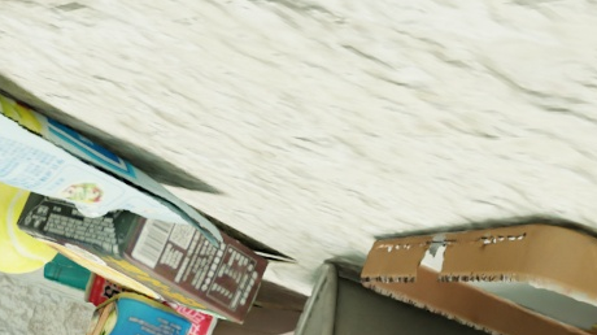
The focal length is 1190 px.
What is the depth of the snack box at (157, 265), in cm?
71.1
